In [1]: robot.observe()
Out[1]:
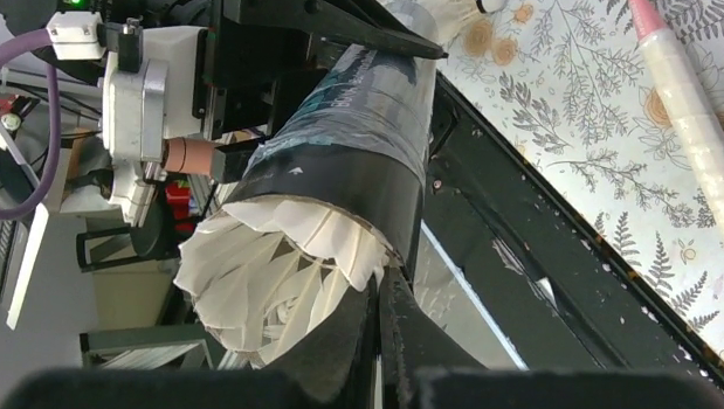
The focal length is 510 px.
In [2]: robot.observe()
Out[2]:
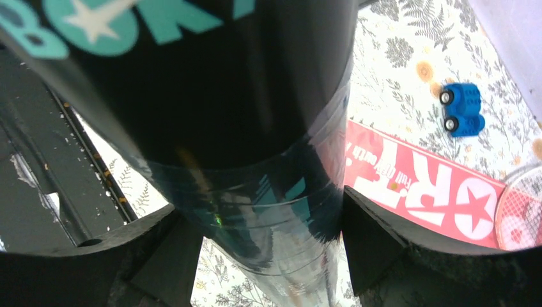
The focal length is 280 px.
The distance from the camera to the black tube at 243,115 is 56 millimetres.
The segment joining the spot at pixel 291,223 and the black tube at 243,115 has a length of 46 millimetres.
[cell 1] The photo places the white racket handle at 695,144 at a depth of 335 millimetres.
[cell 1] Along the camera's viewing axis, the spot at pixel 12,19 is 278 millimetres out.
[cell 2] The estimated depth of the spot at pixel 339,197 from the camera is 107 millimetres.
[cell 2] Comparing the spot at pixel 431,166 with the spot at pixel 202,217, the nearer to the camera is the spot at pixel 202,217.
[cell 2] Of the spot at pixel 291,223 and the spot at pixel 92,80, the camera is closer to the spot at pixel 92,80.
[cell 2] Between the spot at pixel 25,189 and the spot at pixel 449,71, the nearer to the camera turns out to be the spot at pixel 25,189.
